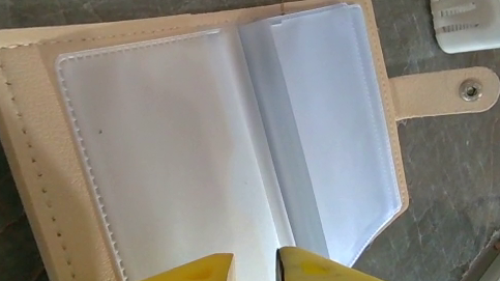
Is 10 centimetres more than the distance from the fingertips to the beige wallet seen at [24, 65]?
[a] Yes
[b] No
[a] Yes
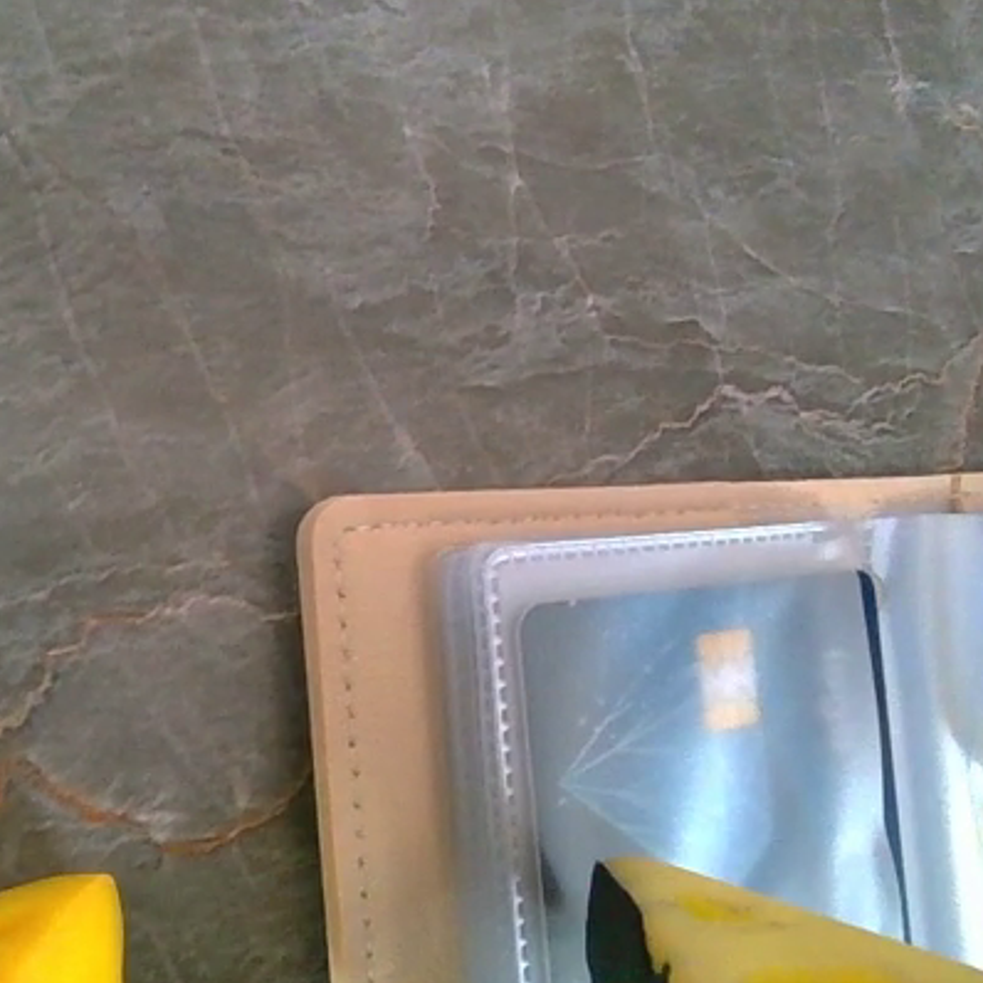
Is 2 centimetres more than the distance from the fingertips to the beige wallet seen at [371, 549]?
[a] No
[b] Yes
[a] No
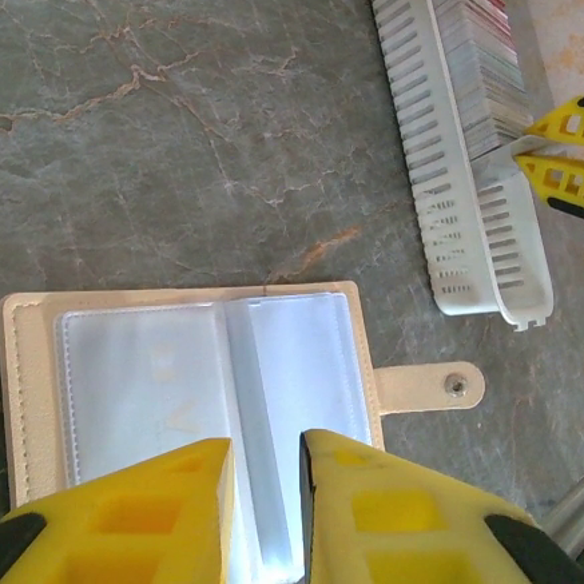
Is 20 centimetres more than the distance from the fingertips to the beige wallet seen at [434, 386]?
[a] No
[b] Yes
[b] Yes
